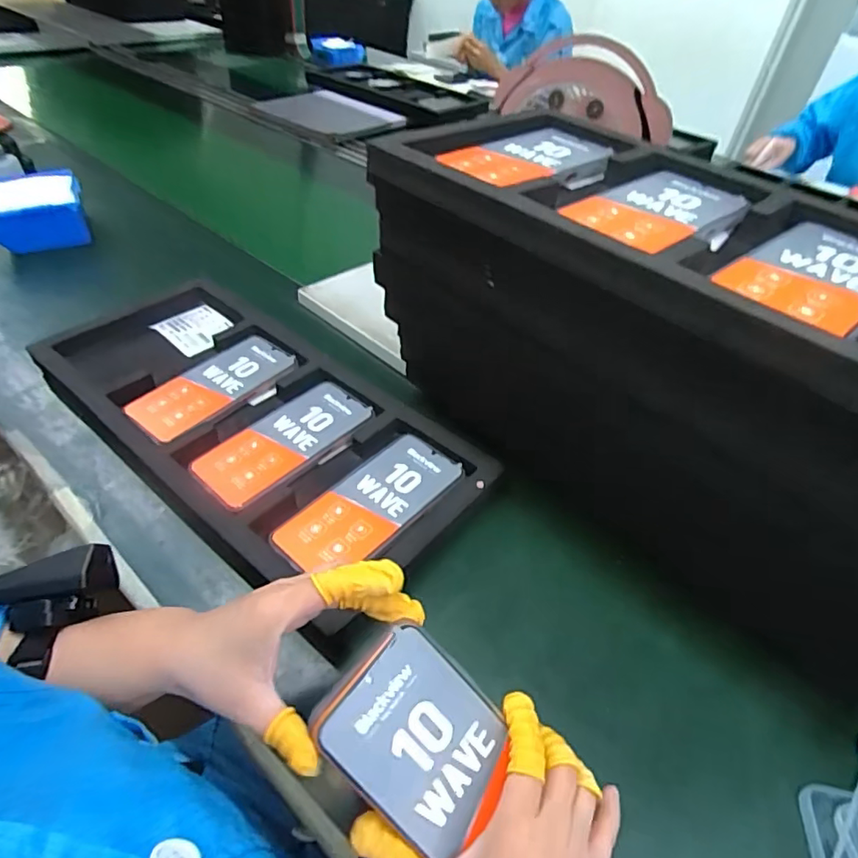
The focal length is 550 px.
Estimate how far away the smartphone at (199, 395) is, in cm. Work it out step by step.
Edge pixels: (139, 427), (280, 349)
Real size across the line of sight ~ 17.4 cm
Size in pixels = sqrt((280 - 139)**2 + (427 - 349)**2) = 161 px
Depth = focal length * real size / size in pixels = 550 * 17.4 / 161 = 59.4 cm
